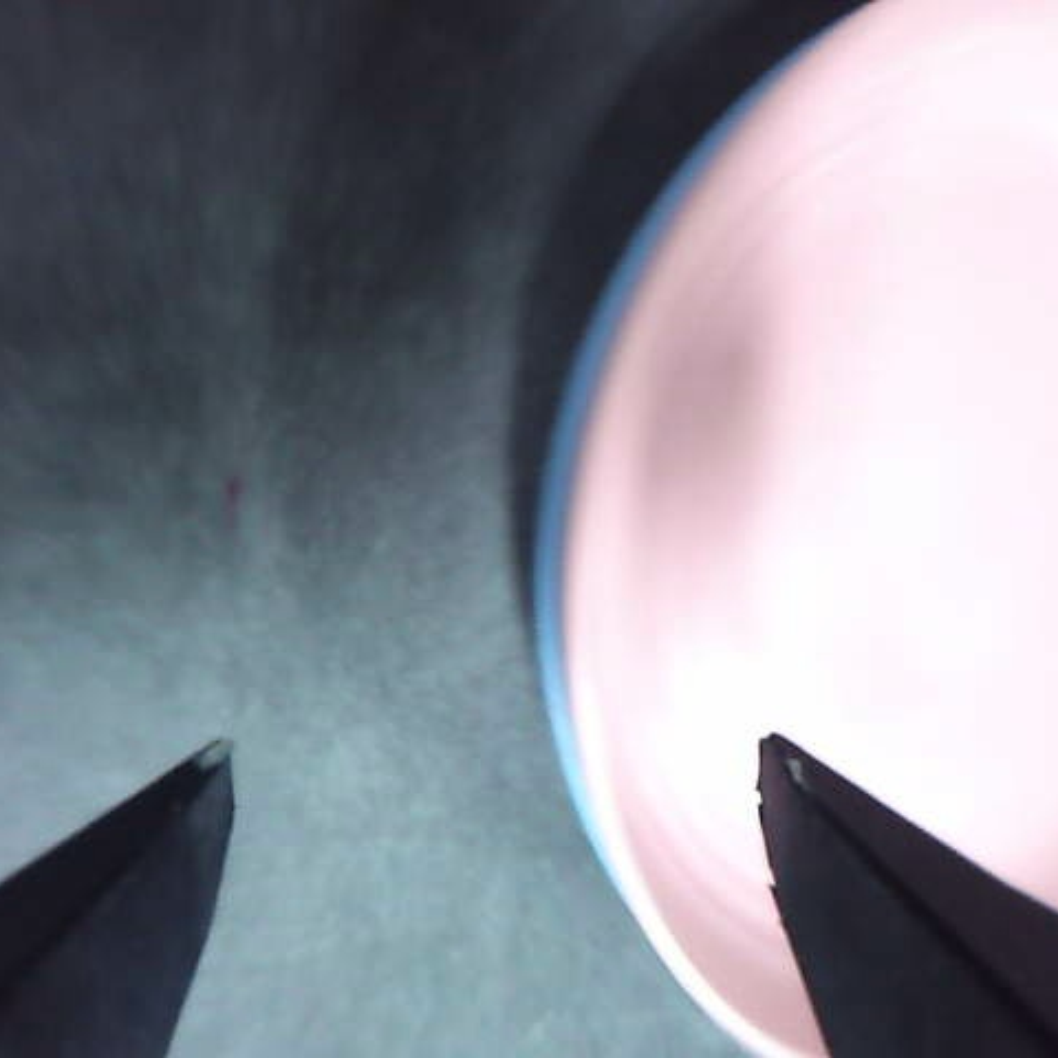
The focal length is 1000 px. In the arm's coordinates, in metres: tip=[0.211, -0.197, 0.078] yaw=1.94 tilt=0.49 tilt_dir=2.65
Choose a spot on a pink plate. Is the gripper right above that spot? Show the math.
Pink plate: pixel (880, 497)
Spot straight below the gripper: (389, 690)
Error right in the picture ~ 0.096 m
Error up in the picture ~ 0.032 m
Picture right, in the arm's axes = (cos(yaw), sin(yaw)) = (cos(1.94), sin(1.94)) = (-0.361, 0.933)
Picture up, in the arm's axes = (-sin(yaw), cos(yaw)) = (-0.933, -0.361)
Move = error right * picture right + error up * picture up = 0.096 * (-0.361, 0.933) + 0.032 * (-0.933, -0.361) = (-0.065, 0.078) m
New position = tip + move = (0.211, -0.197) + (-0.065, 0.078) = (0.146, -0.119) m
Length of the move = sqrt((-0.065)**2 + 0.078**2) = 0.102 m
Lined up (within 0.02 m)? 0.102 >= 0.02, so no
